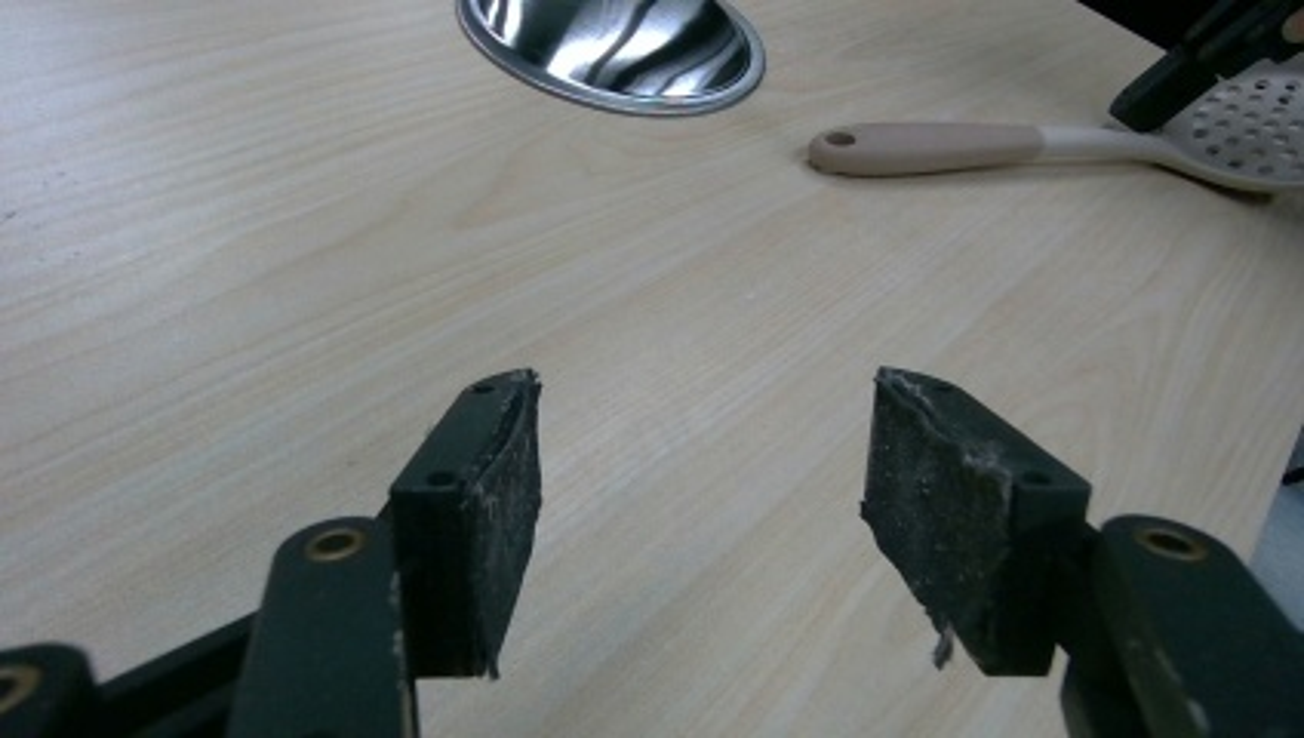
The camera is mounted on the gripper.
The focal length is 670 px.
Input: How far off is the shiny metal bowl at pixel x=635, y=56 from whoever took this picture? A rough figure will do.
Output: In this image, the depth of the shiny metal bowl at pixel x=635, y=56 is roughly 303 mm.
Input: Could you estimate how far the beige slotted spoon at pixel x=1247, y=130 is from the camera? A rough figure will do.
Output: The range from the camera to the beige slotted spoon at pixel x=1247, y=130 is 383 mm.
